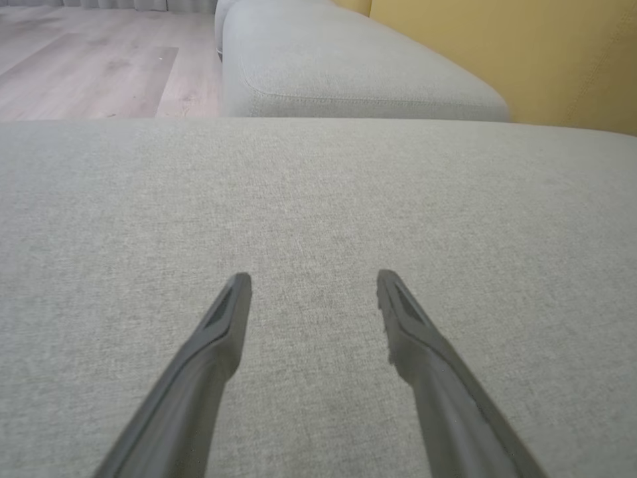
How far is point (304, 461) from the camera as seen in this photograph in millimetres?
114

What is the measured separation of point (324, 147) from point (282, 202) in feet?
0.315

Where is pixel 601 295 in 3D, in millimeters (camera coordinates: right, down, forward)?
(169, 33, 190)

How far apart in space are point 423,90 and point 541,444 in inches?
23.94

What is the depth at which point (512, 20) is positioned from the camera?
0.713 m

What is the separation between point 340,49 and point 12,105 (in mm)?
1274

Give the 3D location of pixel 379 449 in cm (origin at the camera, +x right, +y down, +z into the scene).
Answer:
(2.3, 8.1, 12.0)

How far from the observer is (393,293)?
3.64 inches

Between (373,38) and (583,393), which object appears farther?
(373,38)

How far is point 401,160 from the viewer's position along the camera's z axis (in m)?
0.285

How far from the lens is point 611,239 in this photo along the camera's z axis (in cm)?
23.2

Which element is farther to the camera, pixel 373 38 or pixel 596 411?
pixel 373 38

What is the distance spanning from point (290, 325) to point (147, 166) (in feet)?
0.569

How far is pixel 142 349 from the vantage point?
0.445 ft

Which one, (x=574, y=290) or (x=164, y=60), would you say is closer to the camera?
(x=574, y=290)

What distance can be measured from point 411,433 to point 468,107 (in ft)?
2.117

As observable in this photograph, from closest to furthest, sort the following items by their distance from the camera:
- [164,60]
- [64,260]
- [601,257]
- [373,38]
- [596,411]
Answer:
[596,411], [64,260], [601,257], [373,38], [164,60]

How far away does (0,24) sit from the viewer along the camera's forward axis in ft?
6.833

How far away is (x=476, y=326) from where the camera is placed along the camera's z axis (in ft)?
0.536

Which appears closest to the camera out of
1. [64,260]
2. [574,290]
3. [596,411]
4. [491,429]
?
[491,429]

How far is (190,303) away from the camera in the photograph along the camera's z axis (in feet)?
0.505

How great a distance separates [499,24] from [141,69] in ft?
5.219

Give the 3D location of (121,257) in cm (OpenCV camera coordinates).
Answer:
(-10.6, 1.0, 17.1)
